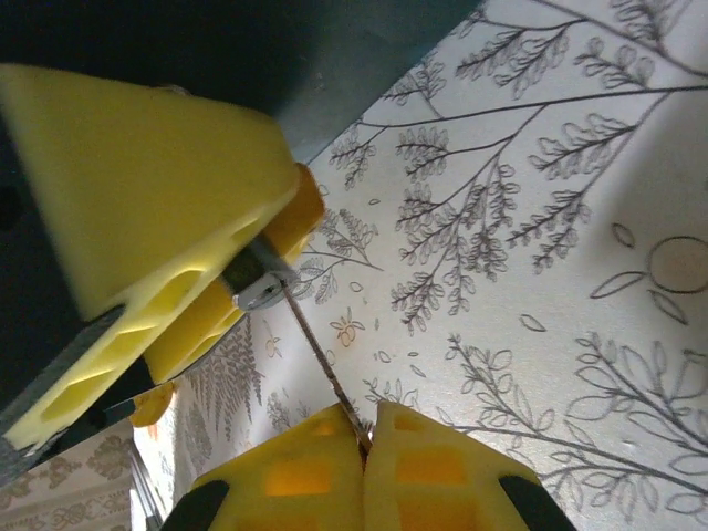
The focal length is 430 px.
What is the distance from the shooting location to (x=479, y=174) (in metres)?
0.10

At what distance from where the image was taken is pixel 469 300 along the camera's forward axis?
99 mm

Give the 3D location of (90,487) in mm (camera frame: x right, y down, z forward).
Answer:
(-405, 337, 647)

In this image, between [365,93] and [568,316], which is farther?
[365,93]

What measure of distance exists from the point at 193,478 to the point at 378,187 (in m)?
0.31

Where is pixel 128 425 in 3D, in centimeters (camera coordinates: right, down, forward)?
(-36.3, 25.4, 67.9)

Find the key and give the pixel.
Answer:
[315,349]

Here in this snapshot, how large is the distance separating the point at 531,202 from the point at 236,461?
2.80 inches

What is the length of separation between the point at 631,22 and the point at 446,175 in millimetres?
45

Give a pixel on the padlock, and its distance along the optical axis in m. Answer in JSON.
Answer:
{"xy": [261, 285], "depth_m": 0.083}

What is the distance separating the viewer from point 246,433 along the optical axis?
22.6cm

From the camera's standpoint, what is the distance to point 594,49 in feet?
0.24

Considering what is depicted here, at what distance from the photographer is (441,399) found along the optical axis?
10.7 cm

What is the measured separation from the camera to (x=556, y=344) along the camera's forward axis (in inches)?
3.21

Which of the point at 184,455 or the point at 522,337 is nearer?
the point at 522,337

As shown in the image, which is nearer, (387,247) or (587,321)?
(587,321)

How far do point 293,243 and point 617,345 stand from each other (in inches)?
2.67

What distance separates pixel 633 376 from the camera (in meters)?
0.07

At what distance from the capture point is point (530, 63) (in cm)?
8.3
